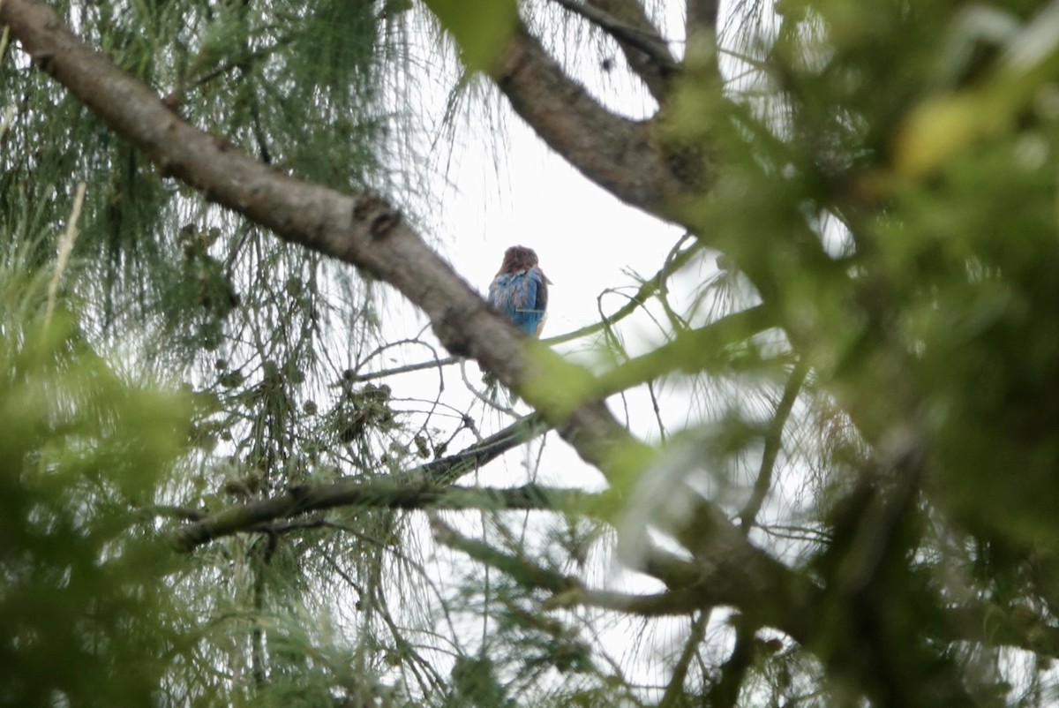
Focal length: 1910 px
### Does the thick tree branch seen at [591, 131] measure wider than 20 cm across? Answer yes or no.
no

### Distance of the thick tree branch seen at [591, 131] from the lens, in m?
The camera is 3.235 m from the thick tree branch seen at [591, 131].

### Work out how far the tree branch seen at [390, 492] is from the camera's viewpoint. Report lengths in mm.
About 3421 mm.

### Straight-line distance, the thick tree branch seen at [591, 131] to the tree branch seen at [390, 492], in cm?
74.1 cm

